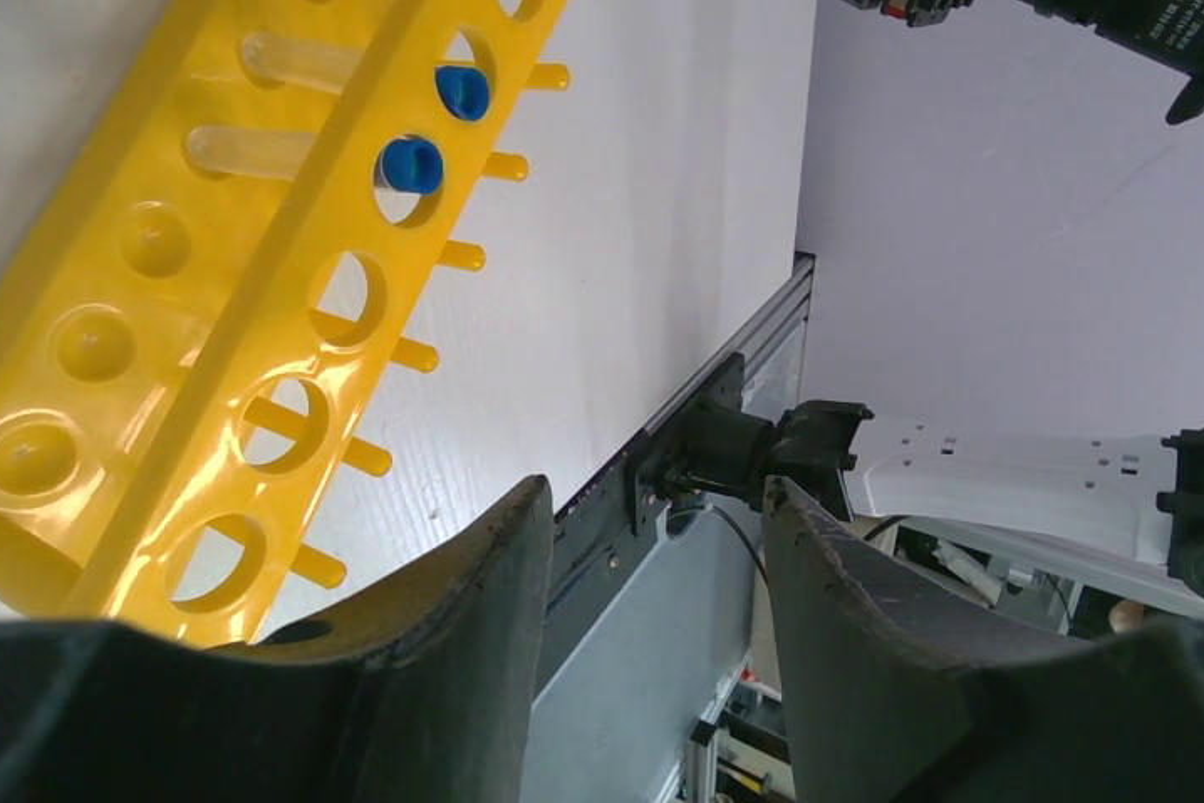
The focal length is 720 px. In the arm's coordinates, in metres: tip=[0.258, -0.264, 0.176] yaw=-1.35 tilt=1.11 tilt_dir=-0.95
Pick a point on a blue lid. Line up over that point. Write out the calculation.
Blue lid: at (465, 94)
Where the gripper would land: (199, 344)
Offset right in the picture ~ 0.046 m
Offset up in the picture ~ 0.067 m
Picture right, in the arm's axes = (cos(yaw), sin(yaw)) = (cos(-1.35), sin(-1.35)) = (0.219, -0.976)
Picture up, in the arm's axes = (-sin(yaw), cos(yaw)) = (0.976, 0.219)
Move = offset right * picture right + offset up * picture up = 0.046 * (0.219, -0.976) + 0.067 * (0.976, 0.219) = (0.075, -0.030) m
New position = tip + move = (0.258, -0.264) + (0.075, -0.030) = (0.333, -0.294) m
Length of the move = sqrt(0.075**2 + (-0.030)**2) = 0.081 m
Already lined up (within 0.02 m)? 0.081 >= 0.02, so no
